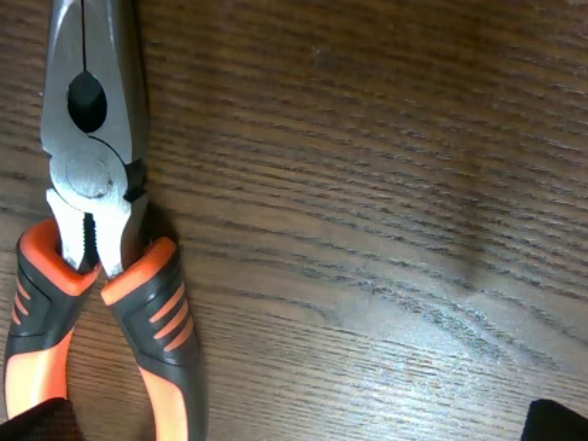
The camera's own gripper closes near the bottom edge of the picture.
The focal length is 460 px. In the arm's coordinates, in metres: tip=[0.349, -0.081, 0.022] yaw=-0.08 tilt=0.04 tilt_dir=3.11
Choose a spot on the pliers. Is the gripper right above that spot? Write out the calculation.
Pliers: pixel (95, 113)
Spot straight below the gripper: (302, 334)
Gap right in the image ≈ -0.041 m
Gap up in the image ≈ 0.059 m
Image right, in the arm's axes = (cos(yaw), sin(yaw)) = (cos(-0.08), sin(-0.08)) = (0.997, -0.080)
Image up, in the arm's axes = (-sin(yaw), cos(yaw)) = (0.080, 0.997)
Move = gap right * image right + gap up * image up = -0.041 * (0.997, -0.080) + 0.059 * (0.080, 0.997) = (-0.036, 0.062) m
Target = tip + move = (0.349, -0.081) + (-0.036, 0.062) = (0.313, -0.019) m
Distance to move = sqrt((-0.036)^2 + 0.062^2) = 0.072 m
Lined up (within 0.02 m)? 0.072 >= 0.02, so no
